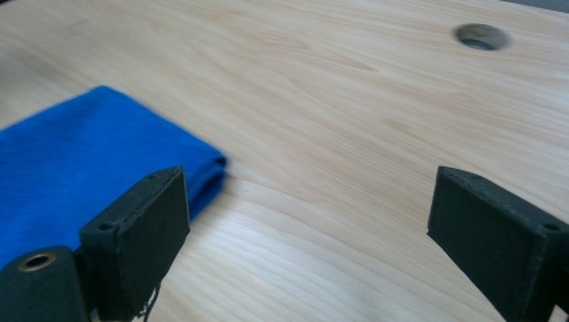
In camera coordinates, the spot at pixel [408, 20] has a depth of 30.7 cm.
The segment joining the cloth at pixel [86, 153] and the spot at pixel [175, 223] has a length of 15.8 cm.
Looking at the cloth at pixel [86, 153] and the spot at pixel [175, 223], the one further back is the cloth at pixel [86, 153].
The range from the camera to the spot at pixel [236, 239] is 17.1 cm.
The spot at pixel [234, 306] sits 14.9 cm from the camera.
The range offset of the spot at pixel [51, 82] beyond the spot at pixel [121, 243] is 21.9 cm.
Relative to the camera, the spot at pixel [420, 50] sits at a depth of 27.4 cm.
